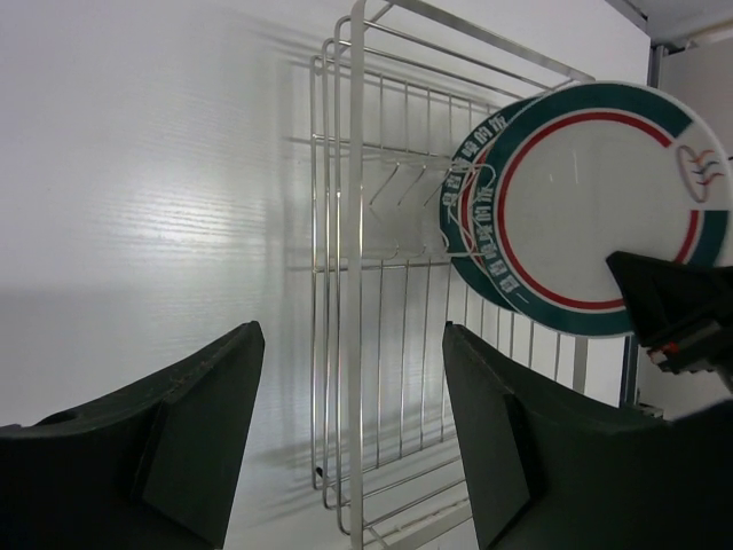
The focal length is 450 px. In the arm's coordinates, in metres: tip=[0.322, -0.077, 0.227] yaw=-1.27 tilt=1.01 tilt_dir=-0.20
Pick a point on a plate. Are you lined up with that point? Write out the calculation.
Plate: pixel (604, 169)
Spot straight below the gripper: (176, 294)
Gap right in the picture ≈ 0.276 m
Gap up in the picture ≈ 0.092 m
Picture right, in the arm's axes = (cos(yaw), sin(yaw)) = (cos(-1.27), sin(-1.27)) = (0.296, -0.955)
Picture up, in the arm's axes = (-sin(yaw), cos(yaw)) = (0.955, 0.296)
Move = gap right · picture right + gap up · picture up = 0.276 · (0.296, -0.955) + 0.092 · (0.955, 0.296) = (0.170, -0.236) m
New position = tip + move = (0.322, -0.077) + (0.170, -0.236) = (0.492, -0.313) m
Distance to move = √(0.170² + (-0.236)²) = 0.291 m
Lined up (within 0.02 m)? 0.291 ≥ 0.02, so no
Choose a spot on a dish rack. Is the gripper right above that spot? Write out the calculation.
Dish rack: pixel (406, 80)
Spot straight below the gripper: (176, 294)
Gap right in the picture ≈ 0.216 m
Gap up in the picture ≈ 0.199 m
Picture right, in the arm's axes = (cos(yaw), sin(yaw)) = (cos(-1.27), sin(-1.27)) = (0.296, -0.955)
Picture up, in the arm's axes = (-sin(yaw), cos(yaw)) = (0.955, 0.296)
Move = gap right · picture right + gap up · picture up = 0.216 · (0.296, -0.955) + 0.199 · (0.955, 0.296) = (0.254, -0.147) m
New position = tip + move = (0.322, -0.077) + (0.254, -0.147) = (0.576, -0.224) m
Distance to move = √(0.254² + (-0.147)²) = 0.293 m
Lined up (within 0.02 m)? 0.293 ≥ 0.02, so no
